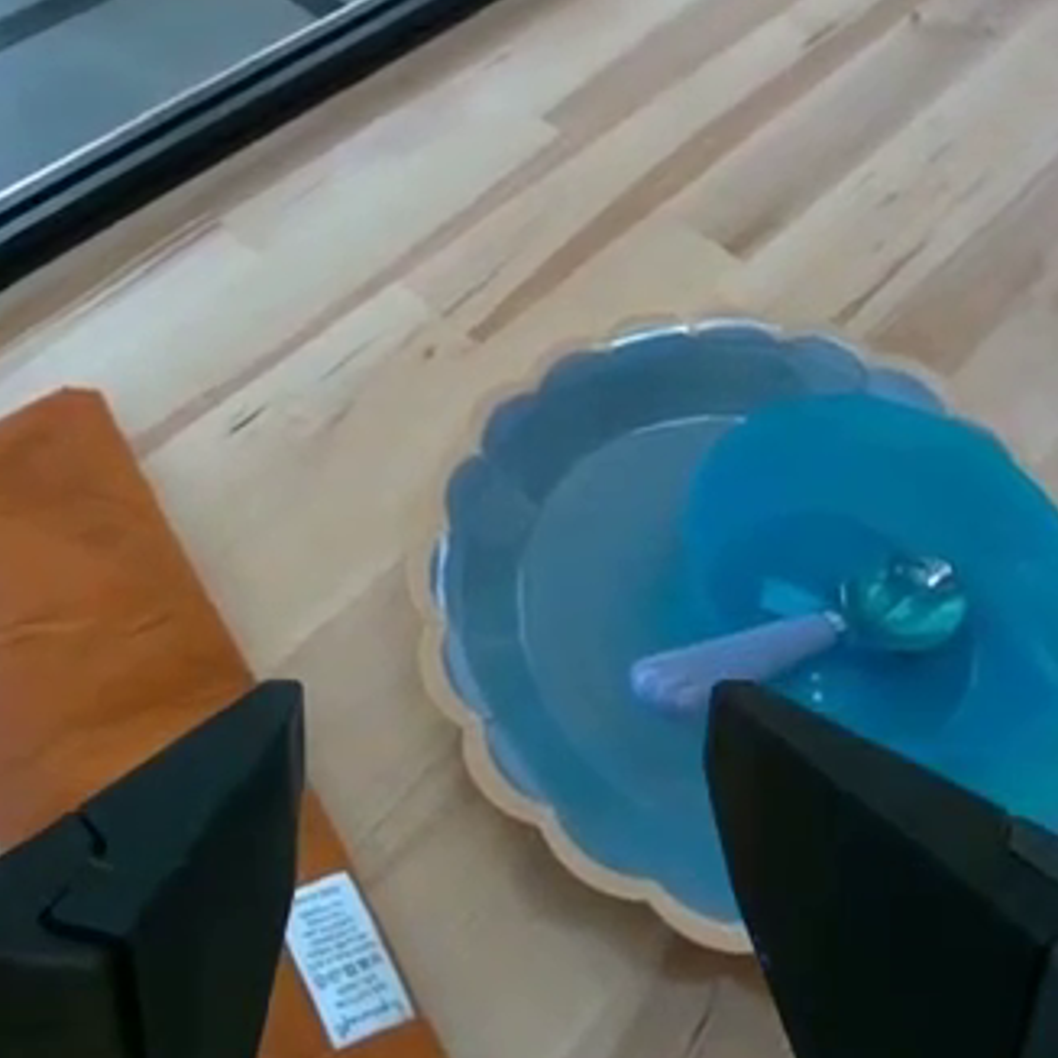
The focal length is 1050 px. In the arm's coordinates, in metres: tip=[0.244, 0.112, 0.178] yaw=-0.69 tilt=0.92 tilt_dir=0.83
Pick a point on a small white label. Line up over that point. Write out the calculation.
Small white label: at (334, 936)
Spot straight below the gripper: (429, 1012)
Gap right in the picture: about -0.023 m
Gap up in the picture: about 0.017 m
Picture right, in the arm's axes = (cos(yaw), sin(yaw)) = (cos(-0.69), sin(-0.69)) = (0.771, -0.637)
Picture up, in the arm's axes = (-sin(yaw), cos(yaw)) = (0.637, 0.771)
Move = gap right * picture right + gap up * picture up = -0.023 * (0.771, -0.637) + 0.017 * (0.637, 0.771) = (-0.007, 0.028) m
New position = tip + move = (0.244, 0.112) + (-0.007, 0.028) = (0.237, 0.140) m
Distance to move = sqrt((-0.007)^2 + 0.028^2) = 0.029 m
Lined up before the move (within 0.02 m)? 0.029 >= 0.02, so no
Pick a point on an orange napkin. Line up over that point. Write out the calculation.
Orange napkin: at (82, 651)
Spot straight below the gripper: (429, 1012)
Gap right in the picture: about -0.098 m
Gap up in the picture: about 0.093 m
Picture right, in the arm's axes = (cos(yaw), sin(yaw)) = (cos(-0.69), sin(-0.69)) = (0.771, -0.637)
Picture up, in the arm's axes = (-sin(yaw), cos(yaw)) = (0.637, 0.771)
Move = gap right * picture right + gap up * picture up = -0.098 * (0.771, -0.637) + 0.093 * (0.637, 0.771) = (-0.016, 0.134) m
New position = tip + move = (0.244, 0.112) + (-0.016, 0.134) = (0.228, 0.246) m
Distance to move = sqrt((-0.016)^2 + 0.134^2) = 0.135 m
Lined up before the move (within 0.02 m)? 0.135 >= 0.02, so no
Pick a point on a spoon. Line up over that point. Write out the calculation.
Spoon: at (901, 609)
Spot straight below the gripper: (429, 1012)
Gap right in the picture: about 0.146 m
Gap up in the picture: about 0.118 m
Picture right, in the arm's axes = (cos(yaw), sin(yaw)) = (cos(-0.69), sin(-0.69)) = (0.771, -0.637)
Picture up, in the arm's axes = (-sin(yaw), cos(yaw)) = (0.637, 0.771)
Move = gap right * picture right + gap up * picture up = 0.146 * (0.771, -0.637) + 0.118 * (0.637, 0.771) = (0.188, -0.002) m
New position = tip + move = (0.244, 0.112) + (0.188, -0.002) = (0.432, 0.110) m
Distance to move = sqrt(0.188^2 + (-0.002)^2) = 0.188 m
Lined up before the move (within 0.02 m)? 0.188 >= 0.02, so no
